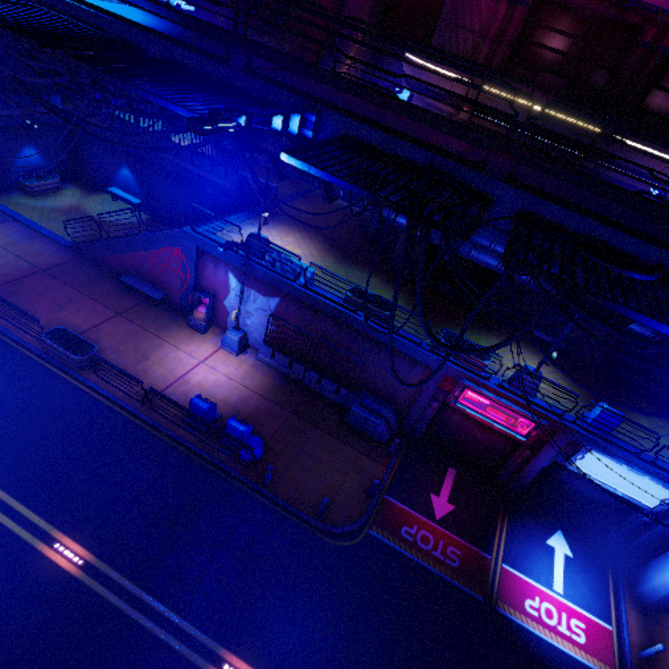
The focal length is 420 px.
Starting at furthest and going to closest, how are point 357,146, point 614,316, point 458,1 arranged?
point 458,1
point 614,316
point 357,146

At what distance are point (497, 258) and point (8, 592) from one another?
51.1ft

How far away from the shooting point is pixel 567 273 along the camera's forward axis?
5202mm

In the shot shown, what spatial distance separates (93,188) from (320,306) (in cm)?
2166

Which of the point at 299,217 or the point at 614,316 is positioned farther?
the point at 299,217

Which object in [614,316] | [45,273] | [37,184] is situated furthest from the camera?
[37,184]

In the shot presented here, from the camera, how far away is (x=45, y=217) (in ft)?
84.3

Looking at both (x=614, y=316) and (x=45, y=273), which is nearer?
(x=614, y=316)

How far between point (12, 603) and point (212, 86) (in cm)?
1392

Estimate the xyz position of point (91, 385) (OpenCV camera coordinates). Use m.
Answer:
(-9.84, 2.11, 17.30)

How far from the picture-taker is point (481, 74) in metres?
6.64

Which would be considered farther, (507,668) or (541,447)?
(541,447)

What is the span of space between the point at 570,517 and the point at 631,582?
10.0 feet

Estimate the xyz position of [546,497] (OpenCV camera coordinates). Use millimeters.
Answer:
(9683, 7472, 18730)

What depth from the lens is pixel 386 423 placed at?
18200mm

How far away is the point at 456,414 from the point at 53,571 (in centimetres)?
1557

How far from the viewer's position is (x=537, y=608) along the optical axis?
14783mm

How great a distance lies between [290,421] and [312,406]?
1462 millimetres

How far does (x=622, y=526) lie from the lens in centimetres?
1734

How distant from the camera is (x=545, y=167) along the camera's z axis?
32.4 ft

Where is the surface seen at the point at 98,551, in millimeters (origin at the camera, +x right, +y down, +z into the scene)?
(-7224, 6692, 12781)

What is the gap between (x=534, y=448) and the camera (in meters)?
17.3

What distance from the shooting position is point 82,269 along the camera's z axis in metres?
23.0
